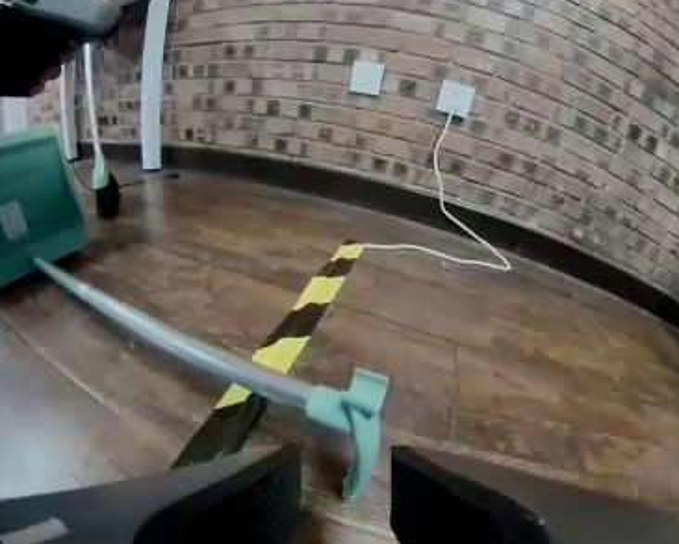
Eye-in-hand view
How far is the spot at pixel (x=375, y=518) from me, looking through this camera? About 0.162 m from the camera.
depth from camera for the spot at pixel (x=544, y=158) Approximately 0.680 m.
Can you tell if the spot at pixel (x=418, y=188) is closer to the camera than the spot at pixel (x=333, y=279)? No.
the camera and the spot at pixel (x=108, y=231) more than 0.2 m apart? Yes.
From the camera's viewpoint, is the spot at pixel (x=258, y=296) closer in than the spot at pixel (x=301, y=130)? Yes.
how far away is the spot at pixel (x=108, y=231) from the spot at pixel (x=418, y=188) Somewhere around 0.809 m.
